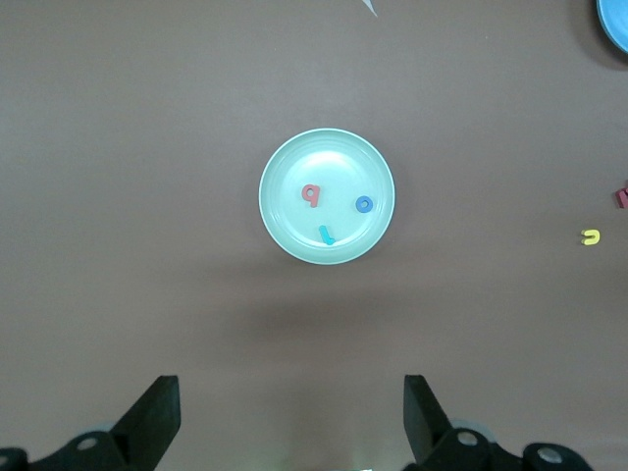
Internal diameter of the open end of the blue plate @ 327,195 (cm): 19 cm
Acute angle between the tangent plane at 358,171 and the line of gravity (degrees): 86°
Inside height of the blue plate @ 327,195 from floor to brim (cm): 2 cm
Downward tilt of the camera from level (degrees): 80°
